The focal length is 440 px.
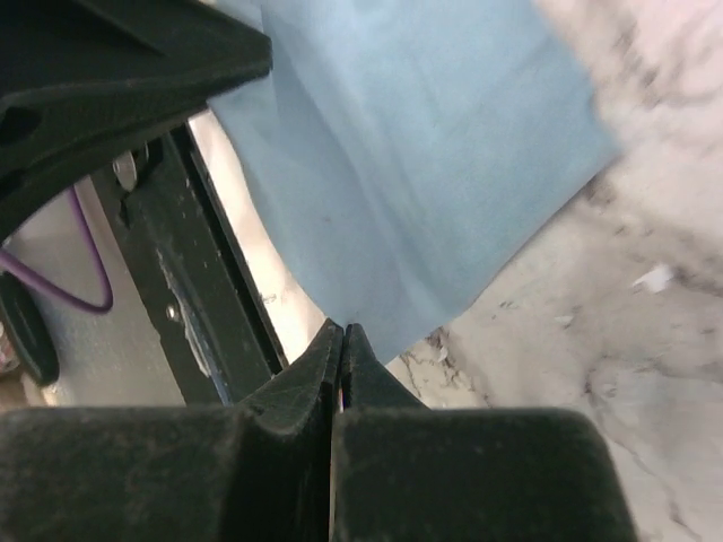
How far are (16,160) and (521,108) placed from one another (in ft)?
0.410

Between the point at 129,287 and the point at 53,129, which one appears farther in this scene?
the point at 129,287

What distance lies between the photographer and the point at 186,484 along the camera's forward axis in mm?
30

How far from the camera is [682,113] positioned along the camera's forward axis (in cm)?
10.5

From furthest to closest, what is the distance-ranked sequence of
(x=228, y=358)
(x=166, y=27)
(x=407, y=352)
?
1. (x=228, y=358)
2. (x=407, y=352)
3. (x=166, y=27)

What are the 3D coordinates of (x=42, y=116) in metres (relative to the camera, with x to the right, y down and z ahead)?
(-0.064, -0.031, 0.086)

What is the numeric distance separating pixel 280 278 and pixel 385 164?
0.302ft

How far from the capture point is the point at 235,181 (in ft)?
0.741

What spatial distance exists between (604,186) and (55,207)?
45.5cm

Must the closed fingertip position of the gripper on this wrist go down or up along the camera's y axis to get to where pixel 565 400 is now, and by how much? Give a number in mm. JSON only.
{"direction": "down", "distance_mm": 22}

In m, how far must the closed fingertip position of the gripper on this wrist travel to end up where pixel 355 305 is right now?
0.015

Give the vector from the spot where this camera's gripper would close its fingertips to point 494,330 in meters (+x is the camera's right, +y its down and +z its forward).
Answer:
(0.051, 0.000, 0.005)

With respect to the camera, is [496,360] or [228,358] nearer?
[496,360]

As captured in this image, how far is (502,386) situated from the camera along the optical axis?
157mm

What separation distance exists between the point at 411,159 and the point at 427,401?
0.097 m

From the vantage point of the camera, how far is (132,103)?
0.342 ft

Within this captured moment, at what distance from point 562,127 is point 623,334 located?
62mm

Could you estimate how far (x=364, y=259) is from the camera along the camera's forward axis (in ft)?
0.533

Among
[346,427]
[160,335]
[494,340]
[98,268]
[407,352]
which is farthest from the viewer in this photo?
[98,268]

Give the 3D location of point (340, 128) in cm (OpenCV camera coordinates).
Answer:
(-0.9, -5.3, 16.1)

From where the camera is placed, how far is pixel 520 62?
0.409 feet

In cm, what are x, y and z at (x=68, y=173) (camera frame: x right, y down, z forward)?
(-7.2, -2.5, 10.7)

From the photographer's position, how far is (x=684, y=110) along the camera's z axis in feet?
0.343

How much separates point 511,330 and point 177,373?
0.879 ft

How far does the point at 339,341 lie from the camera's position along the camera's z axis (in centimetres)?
12.3

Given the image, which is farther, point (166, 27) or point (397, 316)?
point (397, 316)

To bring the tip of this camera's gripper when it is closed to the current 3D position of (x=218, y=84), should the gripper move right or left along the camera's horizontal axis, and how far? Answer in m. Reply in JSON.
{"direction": "left", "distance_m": 0.035}
